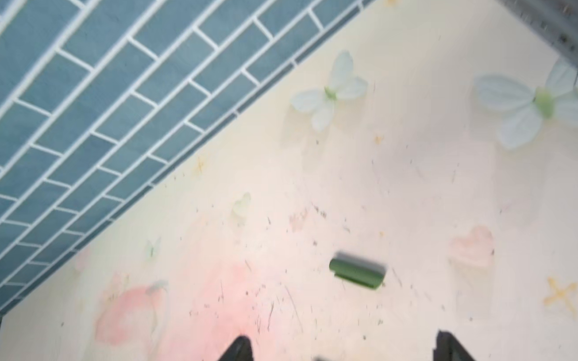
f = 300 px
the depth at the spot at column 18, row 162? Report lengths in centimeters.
50.3 cm
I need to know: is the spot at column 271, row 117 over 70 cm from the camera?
No
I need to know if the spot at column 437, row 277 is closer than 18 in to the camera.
Yes
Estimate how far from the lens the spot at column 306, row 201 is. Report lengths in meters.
0.369 m
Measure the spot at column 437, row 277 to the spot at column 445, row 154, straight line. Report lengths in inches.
4.4 in
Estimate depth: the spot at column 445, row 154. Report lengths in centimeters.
27.9 cm
